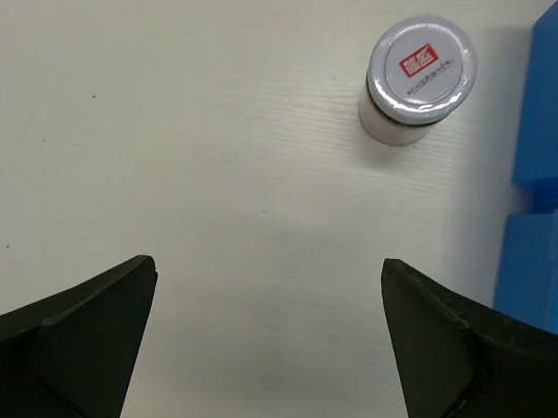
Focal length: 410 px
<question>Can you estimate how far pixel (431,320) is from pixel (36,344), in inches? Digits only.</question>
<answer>3.4</answer>
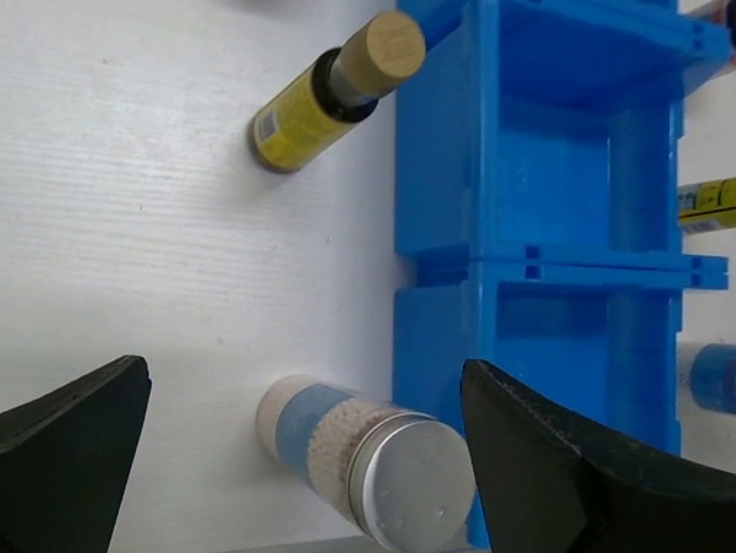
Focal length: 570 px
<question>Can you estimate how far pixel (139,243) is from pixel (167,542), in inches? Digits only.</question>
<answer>7.1</answer>
